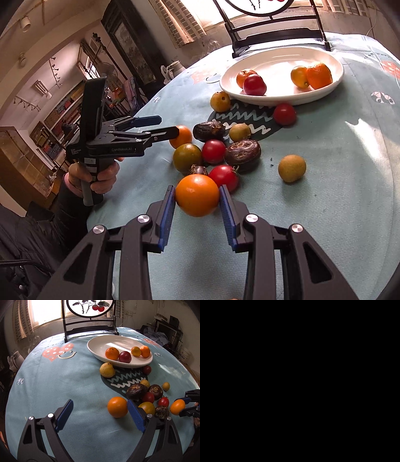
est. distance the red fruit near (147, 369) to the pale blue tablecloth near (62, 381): 0.24 m
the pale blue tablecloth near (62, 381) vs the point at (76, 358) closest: the pale blue tablecloth near (62, 381)
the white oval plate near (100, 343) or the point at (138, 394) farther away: the white oval plate near (100, 343)
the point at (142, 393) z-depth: 0.13 m
